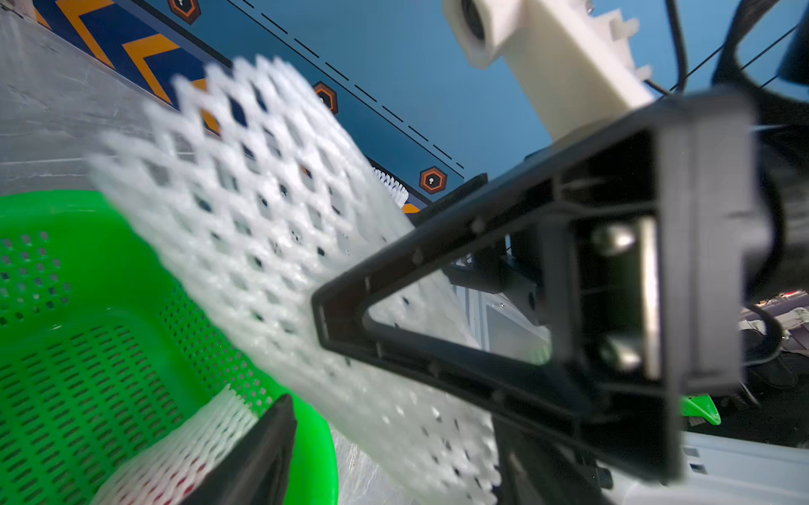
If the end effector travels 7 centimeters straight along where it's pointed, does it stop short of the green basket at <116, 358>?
Yes.
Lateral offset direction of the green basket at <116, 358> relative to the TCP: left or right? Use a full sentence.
Relative to the end effector, the green basket at <116, 358> falls on the left.
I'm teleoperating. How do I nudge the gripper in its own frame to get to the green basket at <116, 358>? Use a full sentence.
Measured from the fingertips in the gripper's frame, the green basket at <116, 358> lies 21.7 centimeters to the left, 8.4 centimeters down and 9.8 centimeters forward.
